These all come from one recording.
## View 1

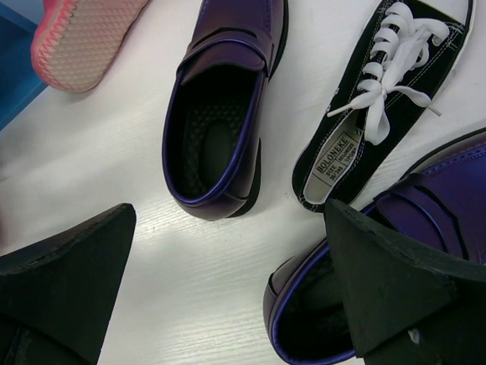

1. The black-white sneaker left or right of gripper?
right
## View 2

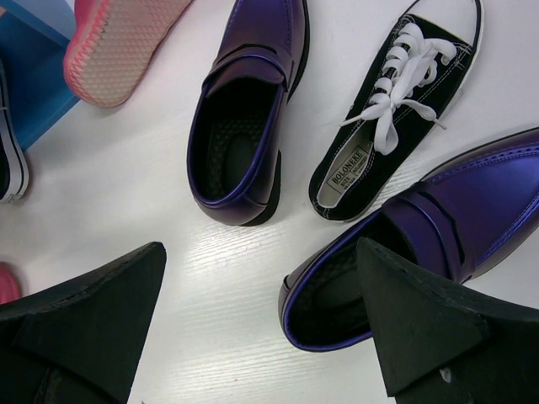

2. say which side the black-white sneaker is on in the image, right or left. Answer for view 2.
right
